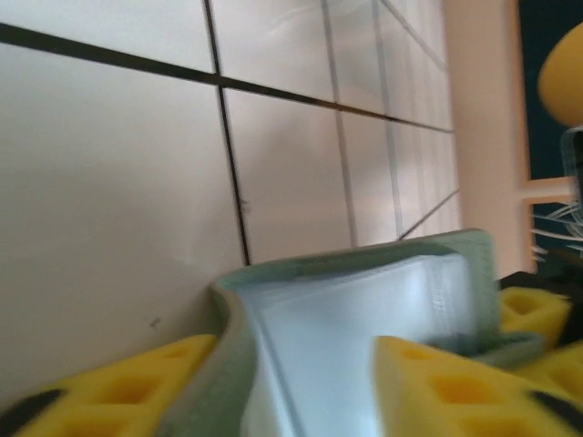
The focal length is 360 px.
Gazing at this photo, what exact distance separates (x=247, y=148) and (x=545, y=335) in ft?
0.419

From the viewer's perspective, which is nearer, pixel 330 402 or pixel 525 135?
pixel 330 402

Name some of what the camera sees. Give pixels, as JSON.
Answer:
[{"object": "card holder", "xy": [345, 309]}]

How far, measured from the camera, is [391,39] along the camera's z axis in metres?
0.314

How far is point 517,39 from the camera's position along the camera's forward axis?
60.4 centimetres

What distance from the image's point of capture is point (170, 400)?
0.065m

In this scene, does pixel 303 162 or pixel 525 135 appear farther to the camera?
pixel 525 135

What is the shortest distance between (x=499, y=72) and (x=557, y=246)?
0.321m

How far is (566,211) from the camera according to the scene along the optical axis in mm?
612

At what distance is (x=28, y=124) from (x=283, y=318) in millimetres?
81

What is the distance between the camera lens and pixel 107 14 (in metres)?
0.088

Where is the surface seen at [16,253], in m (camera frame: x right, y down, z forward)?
(-0.053, 0.006, 0.069)

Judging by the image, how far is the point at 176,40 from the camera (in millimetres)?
107

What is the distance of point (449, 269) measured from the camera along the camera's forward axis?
0.124 metres

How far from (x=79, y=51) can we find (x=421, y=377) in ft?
0.335

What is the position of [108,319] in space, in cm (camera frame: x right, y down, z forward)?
(-4.3, 2.3, 8.4)

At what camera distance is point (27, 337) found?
0.070 meters

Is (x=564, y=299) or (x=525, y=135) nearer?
(x=564, y=299)
